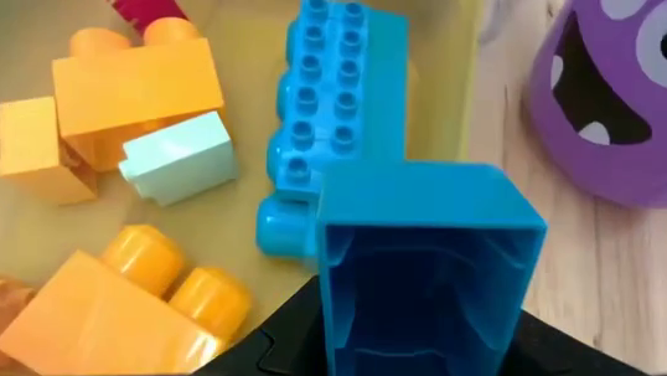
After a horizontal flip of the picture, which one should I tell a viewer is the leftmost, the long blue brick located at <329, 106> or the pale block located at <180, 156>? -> the long blue brick
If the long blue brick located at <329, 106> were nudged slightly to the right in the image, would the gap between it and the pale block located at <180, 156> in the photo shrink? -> no
